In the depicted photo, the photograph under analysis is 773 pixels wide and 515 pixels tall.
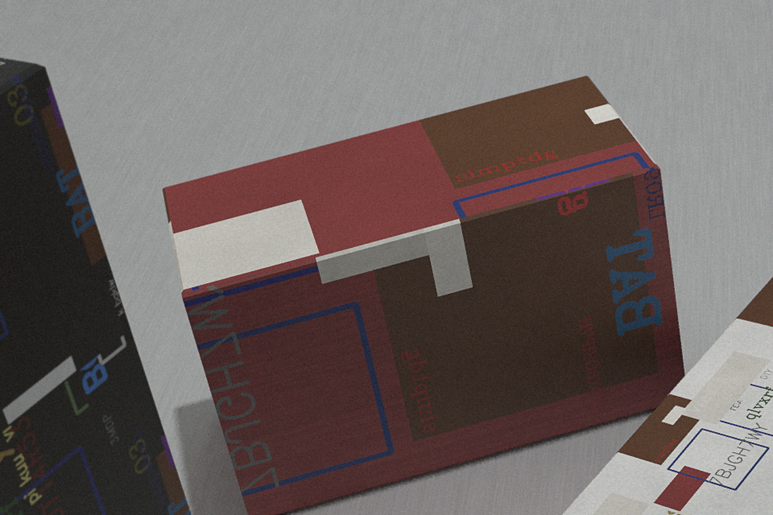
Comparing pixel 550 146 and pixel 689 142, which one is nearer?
pixel 550 146

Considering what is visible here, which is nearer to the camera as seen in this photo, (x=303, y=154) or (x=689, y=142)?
(x=303, y=154)

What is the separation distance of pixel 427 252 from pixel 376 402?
0.046 m

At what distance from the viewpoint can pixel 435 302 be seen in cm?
43.0

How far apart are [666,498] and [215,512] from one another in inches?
5.19

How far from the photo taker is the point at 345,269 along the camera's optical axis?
1.379 ft

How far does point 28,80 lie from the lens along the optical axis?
0.231 m

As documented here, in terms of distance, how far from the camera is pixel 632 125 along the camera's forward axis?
0.604 m

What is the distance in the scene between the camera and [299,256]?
1.378ft

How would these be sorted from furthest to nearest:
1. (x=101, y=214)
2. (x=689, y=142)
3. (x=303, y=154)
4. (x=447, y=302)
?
(x=101, y=214), (x=689, y=142), (x=303, y=154), (x=447, y=302)

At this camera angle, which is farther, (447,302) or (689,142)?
(689,142)

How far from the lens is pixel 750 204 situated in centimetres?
54.3

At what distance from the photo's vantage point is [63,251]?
242 mm

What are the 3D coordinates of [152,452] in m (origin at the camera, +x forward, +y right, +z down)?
(0.265, -0.037, 0.031)

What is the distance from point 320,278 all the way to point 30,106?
0.193 meters

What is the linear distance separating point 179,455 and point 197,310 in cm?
8.3

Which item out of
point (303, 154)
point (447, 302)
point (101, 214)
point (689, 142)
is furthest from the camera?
point (101, 214)

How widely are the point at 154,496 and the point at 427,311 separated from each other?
0.173 meters

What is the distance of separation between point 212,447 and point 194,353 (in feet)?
0.170

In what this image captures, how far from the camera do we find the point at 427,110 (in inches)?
25.43

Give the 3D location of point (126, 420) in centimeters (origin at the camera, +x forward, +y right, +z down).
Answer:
(25.9, -4.0, 2.5)

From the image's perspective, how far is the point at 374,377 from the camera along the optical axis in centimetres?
43.8

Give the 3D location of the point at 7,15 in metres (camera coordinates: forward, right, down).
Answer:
(0.822, -0.187, -0.119)
